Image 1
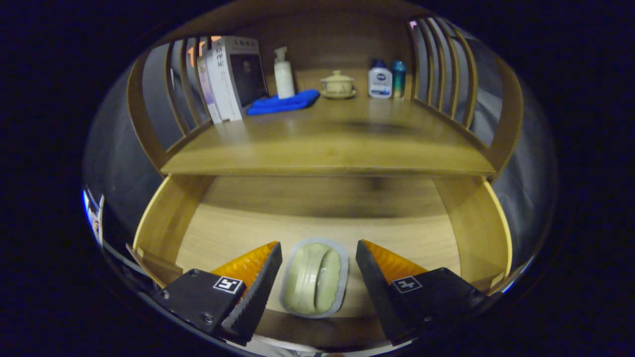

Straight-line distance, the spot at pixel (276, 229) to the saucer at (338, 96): 337 mm.
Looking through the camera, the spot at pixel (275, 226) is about 230 mm away.
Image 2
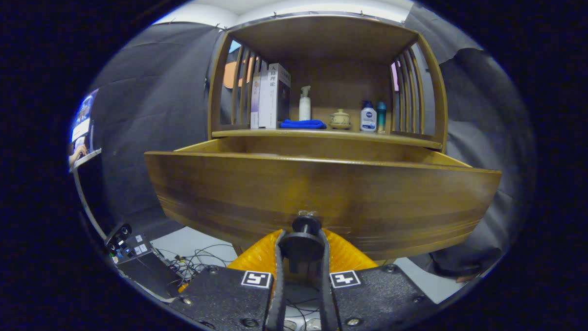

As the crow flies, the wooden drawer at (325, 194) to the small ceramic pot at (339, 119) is 461 mm.
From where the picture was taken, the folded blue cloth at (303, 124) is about 492 mm away.
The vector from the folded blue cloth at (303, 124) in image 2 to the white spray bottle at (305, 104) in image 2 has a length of 131 mm.
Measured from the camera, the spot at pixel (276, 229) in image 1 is 226 mm away.
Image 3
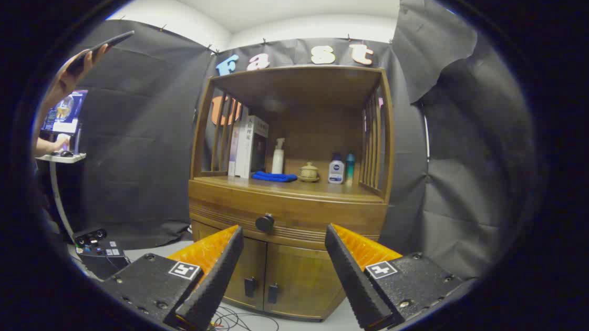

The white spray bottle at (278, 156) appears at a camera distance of 706 mm.
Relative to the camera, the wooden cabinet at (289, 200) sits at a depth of 375 mm.
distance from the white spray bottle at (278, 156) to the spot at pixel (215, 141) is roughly 269 mm
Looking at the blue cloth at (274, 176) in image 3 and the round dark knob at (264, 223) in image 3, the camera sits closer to the round dark knob.
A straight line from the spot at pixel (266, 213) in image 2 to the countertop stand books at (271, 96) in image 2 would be 455 mm long.
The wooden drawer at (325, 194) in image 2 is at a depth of 127 mm.
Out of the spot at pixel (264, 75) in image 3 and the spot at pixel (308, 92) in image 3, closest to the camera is the spot at pixel (264, 75) in image 3.
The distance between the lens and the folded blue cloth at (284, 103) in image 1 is 283 mm.
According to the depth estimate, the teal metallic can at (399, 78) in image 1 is 294 mm from the camera.
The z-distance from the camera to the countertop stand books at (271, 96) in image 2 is 470 mm.
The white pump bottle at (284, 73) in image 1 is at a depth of 297 mm.
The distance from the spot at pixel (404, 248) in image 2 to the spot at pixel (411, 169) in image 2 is 121 mm.
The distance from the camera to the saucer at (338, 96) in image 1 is 317 mm.
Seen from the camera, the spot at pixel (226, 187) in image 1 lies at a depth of 308 mm.
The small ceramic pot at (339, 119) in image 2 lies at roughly 514 mm from the camera.
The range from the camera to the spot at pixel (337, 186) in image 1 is 283 mm.
